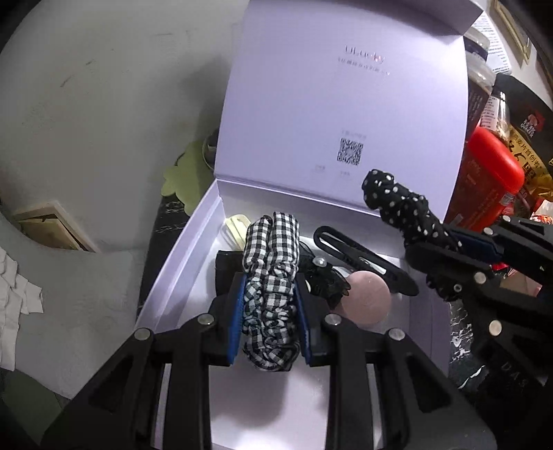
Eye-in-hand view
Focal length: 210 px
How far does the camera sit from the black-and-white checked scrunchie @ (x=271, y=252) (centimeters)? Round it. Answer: Estimated at 12 cm.
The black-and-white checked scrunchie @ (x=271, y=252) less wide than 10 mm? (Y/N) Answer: N
